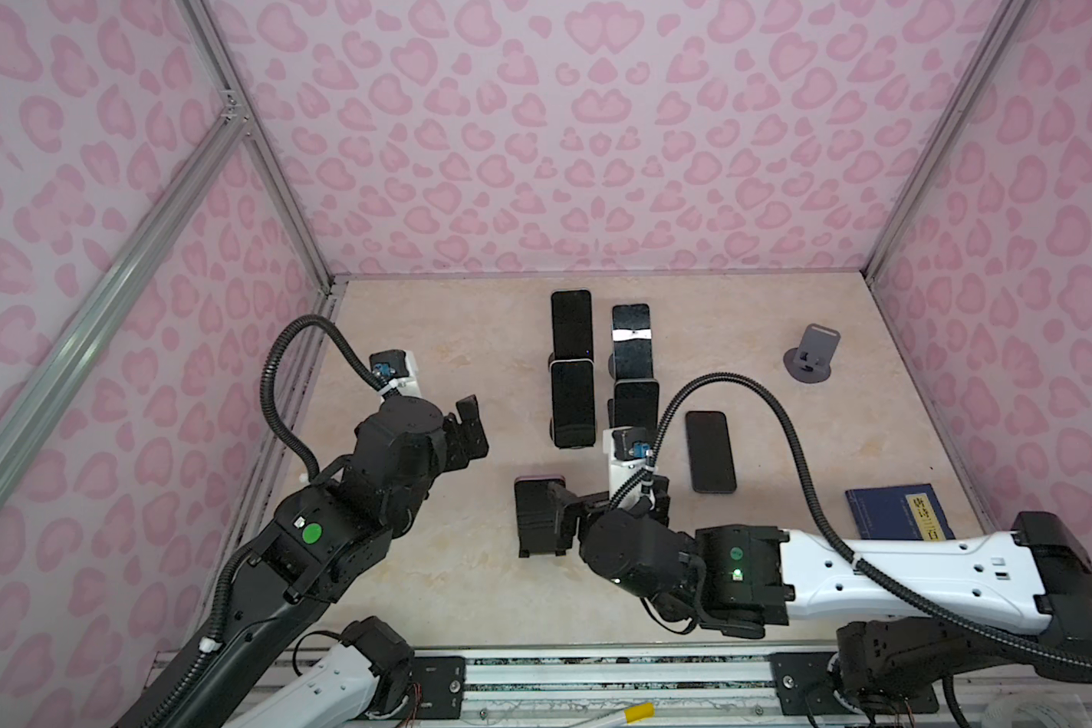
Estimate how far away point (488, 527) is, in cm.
88.7
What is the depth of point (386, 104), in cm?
96.9
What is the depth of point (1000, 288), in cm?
92.5
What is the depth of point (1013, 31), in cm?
85.2
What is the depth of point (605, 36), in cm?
89.8
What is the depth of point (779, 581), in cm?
47.5
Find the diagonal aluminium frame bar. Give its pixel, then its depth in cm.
(227, 127), 89.2 cm
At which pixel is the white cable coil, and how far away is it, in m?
(1069, 716), 0.689 m
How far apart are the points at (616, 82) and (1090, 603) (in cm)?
85.7
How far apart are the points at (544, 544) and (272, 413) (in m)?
0.506
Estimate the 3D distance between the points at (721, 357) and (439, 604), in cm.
64.2
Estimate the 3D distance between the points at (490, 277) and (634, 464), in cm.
73.2
